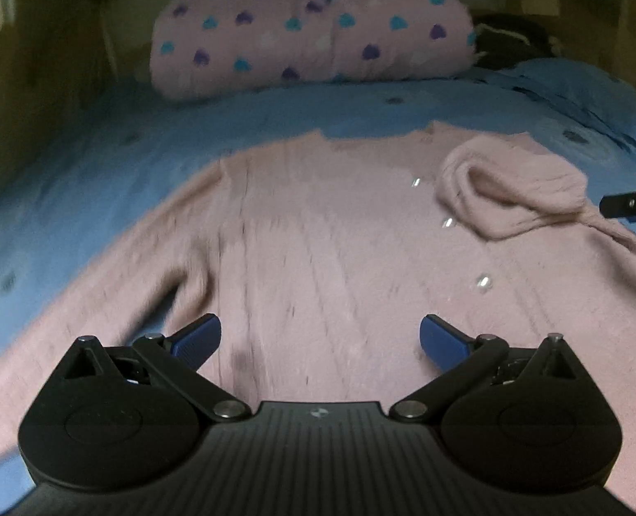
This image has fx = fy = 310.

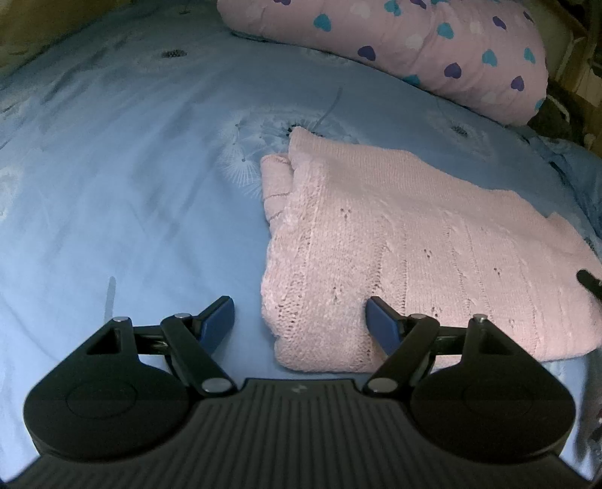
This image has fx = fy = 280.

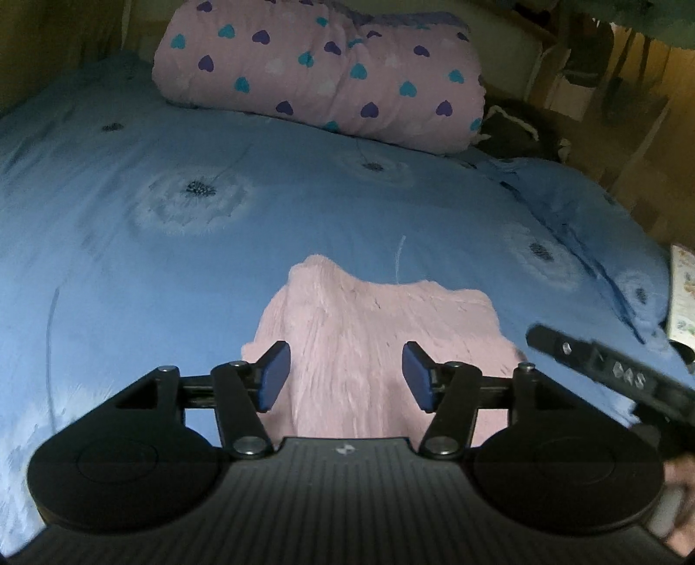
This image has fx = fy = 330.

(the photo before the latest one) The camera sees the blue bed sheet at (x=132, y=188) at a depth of 21 centimetres.
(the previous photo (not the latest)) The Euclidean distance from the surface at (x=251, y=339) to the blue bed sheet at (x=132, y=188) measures 16 centimetres.
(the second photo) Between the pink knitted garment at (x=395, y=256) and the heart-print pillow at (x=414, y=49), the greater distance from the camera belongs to the heart-print pillow.
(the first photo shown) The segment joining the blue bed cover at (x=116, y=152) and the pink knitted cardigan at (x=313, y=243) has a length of 56 centimetres.
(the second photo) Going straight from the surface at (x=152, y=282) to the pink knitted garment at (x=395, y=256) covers 16 centimetres.
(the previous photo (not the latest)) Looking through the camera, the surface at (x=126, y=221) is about 19 centimetres away.
